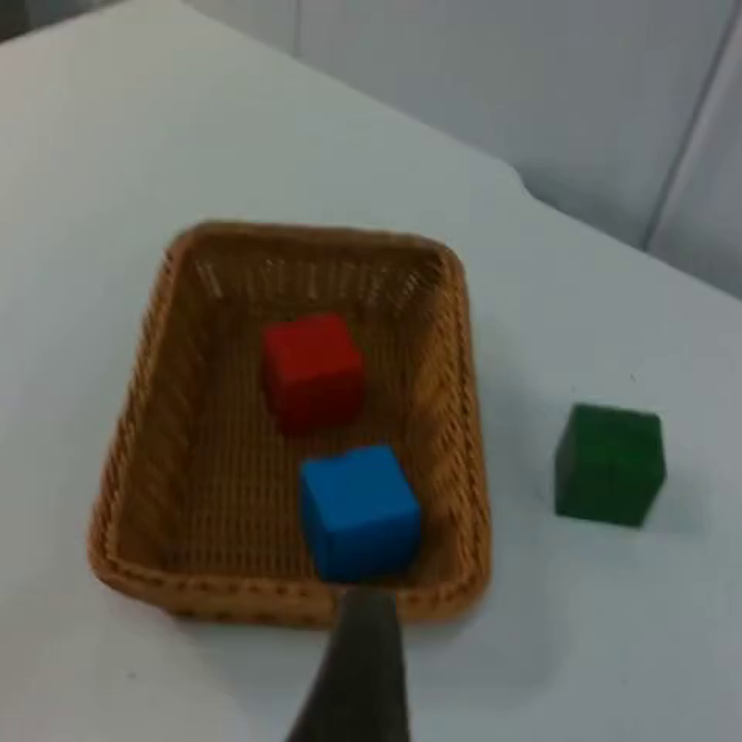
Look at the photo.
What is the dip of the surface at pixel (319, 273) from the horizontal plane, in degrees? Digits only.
74

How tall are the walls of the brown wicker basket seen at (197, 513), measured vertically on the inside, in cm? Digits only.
5.7

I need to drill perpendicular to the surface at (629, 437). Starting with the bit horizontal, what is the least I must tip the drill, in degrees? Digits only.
90

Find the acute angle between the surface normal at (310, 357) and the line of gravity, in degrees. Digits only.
1

